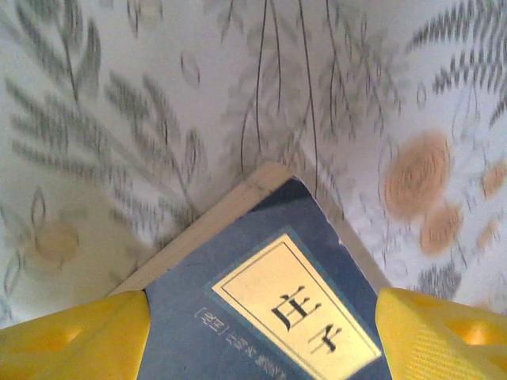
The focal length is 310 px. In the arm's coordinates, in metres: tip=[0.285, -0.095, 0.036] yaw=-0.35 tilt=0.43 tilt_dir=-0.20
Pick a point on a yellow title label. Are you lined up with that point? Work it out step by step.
Yellow title label: at (275, 289)
Where the gripper would land: (247, 280)
Gap right in the image ≈ 0.010 m
Gap up in the image ≈ -0.006 m
Image right, in the arm's axes = (cos(yaw), sin(yaw)) = (cos(-0.35), sin(-0.35)) = (0.939, -0.343)
Image up, in the arm's axes = (-sin(yaw), cos(yaw)) = (0.343, 0.939)
Move = gap right × image right + gap up × image up = 0.010 × (0.939, -0.343) + (-0.006) × (0.343, 0.939) = (0.007, -0.009) m
New position = tip + move = (0.285, -0.095) + (0.007, -0.009) = (0.292, -0.104) m
Distance to move = √(0.007² + (-0.009)²) = 0.011 m
Lined up (within 0.02 m)? 0.011 < 0.02, so yes
